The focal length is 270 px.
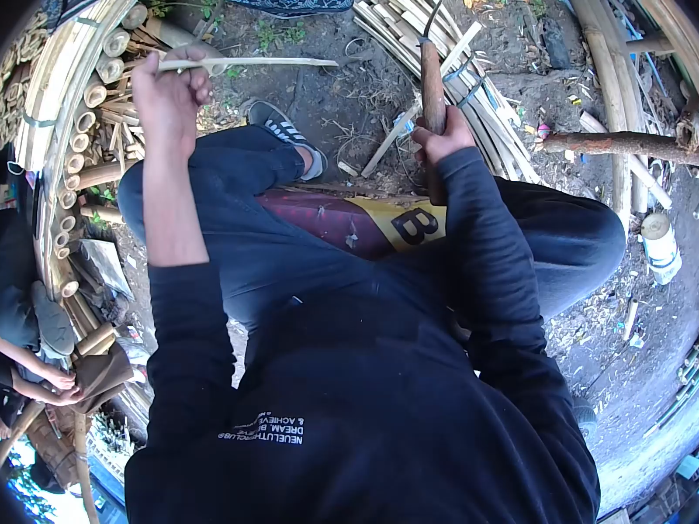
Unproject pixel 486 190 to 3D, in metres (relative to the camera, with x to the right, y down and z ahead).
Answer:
(0.153, -0.082, 0.267)

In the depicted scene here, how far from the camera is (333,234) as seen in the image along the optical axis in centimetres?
49.1

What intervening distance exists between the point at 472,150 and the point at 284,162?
40.9 cm

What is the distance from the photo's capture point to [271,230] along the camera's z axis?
1.264 feet

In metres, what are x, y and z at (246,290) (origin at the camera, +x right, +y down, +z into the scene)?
(-0.154, 0.041, 0.379)

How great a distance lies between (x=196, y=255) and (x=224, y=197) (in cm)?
12.8

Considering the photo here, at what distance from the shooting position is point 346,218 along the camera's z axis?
478 millimetres

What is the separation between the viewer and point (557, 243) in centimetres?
27.6

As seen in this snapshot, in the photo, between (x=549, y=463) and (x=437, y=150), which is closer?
(x=549, y=463)

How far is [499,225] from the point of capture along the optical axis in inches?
10.59

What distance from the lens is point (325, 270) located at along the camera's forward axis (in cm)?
39.0

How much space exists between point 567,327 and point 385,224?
982 millimetres

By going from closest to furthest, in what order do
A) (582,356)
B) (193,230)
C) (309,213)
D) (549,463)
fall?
(549,463)
(193,230)
(309,213)
(582,356)

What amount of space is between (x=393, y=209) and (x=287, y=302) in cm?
25.7

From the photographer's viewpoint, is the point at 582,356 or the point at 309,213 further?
the point at 582,356

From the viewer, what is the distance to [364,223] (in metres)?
0.481

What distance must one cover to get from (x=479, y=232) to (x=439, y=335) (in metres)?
0.127

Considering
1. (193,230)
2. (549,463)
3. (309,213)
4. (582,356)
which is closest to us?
(549,463)

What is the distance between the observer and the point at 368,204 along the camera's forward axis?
487 millimetres

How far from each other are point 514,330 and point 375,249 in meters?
0.291

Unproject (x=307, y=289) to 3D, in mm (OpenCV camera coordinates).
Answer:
(-60, 38, 379)

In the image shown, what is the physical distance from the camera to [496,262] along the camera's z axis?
0.273 meters
